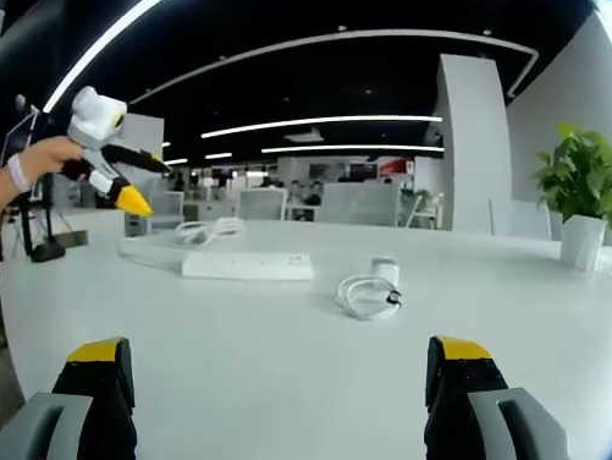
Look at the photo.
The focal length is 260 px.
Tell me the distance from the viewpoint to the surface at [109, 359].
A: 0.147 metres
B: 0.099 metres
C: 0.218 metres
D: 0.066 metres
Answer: D: 0.066 metres
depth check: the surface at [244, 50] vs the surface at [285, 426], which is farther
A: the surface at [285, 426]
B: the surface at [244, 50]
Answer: B: the surface at [244, 50]
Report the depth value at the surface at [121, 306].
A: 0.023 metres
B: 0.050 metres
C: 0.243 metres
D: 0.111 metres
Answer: C: 0.243 metres
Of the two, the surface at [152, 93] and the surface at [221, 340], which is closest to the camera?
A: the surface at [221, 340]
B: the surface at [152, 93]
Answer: A: the surface at [221, 340]
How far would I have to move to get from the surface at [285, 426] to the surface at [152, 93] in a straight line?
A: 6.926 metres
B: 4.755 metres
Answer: B: 4.755 metres
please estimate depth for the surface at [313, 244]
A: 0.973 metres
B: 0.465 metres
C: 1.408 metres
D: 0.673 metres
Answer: D: 0.673 metres
